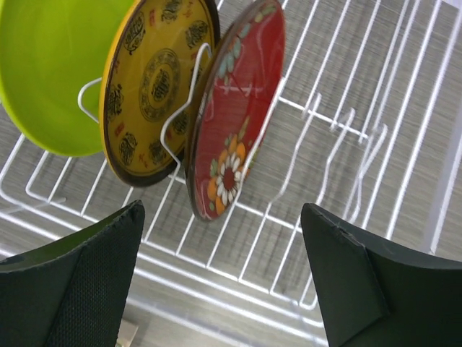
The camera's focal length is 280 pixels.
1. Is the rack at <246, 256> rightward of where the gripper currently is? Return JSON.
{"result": true}
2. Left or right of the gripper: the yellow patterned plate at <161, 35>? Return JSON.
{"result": "left"}
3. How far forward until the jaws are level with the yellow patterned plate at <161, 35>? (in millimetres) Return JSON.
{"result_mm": 110}
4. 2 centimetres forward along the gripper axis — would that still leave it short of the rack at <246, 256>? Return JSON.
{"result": true}
